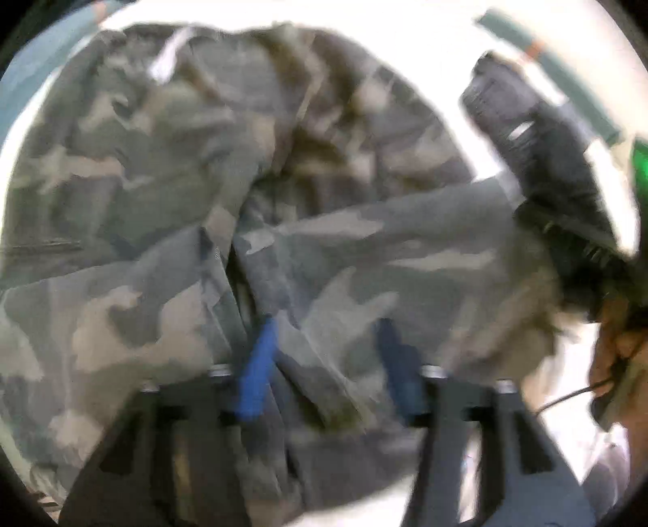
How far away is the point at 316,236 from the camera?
15.5 centimetres

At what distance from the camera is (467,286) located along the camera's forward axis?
0.17 m

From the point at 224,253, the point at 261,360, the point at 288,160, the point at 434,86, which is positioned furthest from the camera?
the point at 434,86

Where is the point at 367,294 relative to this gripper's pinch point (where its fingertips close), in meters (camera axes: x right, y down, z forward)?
(0.026, -0.014, 0.020)

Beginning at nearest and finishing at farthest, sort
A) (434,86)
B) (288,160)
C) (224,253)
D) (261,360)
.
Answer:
1. (261,360)
2. (224,253)
3. (288,160)
4. (434,86)

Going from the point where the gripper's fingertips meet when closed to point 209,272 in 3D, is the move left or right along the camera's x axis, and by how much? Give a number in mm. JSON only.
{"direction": "left", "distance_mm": 61}

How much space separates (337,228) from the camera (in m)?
0.16

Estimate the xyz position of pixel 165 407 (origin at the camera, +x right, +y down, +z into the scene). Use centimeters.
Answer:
(-4.7, 4.3, 5.3)

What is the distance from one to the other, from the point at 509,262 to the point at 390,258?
4.44 inches

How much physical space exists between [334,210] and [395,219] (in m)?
0.04

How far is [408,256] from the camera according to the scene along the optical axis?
0.16m

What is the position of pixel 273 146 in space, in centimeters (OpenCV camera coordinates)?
(-3.5, -7.7, 15.2)

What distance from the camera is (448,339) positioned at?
6.34 inches

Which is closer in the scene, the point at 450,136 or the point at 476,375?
the point at 476,375

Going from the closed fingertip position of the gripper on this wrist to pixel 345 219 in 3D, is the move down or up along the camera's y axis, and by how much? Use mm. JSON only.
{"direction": "up", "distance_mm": 61}

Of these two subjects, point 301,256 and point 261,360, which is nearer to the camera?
point 261,360

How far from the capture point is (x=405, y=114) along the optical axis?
189mm

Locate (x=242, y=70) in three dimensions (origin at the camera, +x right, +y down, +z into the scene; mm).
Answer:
(-79, -182, 177)

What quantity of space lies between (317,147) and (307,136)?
0.043ft

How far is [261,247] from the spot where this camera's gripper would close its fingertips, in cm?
5.8

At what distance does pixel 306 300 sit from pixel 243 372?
0.241 ft

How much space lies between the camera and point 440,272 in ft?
0.55

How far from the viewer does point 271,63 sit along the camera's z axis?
190mm

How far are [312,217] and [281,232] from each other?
0.076 ft

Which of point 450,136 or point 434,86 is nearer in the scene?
point 450,136

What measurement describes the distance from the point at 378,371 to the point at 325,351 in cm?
3.5

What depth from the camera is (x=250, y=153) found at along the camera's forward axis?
144 mm
